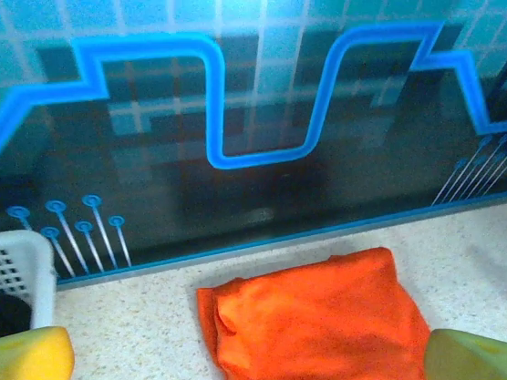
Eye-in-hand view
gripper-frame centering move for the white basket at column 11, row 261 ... left by 257 mm and down by 144 mm
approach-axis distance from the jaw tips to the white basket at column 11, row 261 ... 247 mm
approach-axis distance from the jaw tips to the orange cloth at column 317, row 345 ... 225 mm
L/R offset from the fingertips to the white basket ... left by 257 mm
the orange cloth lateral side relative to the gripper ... right
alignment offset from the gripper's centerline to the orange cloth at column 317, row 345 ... right by 81 mm and down by 237 mm
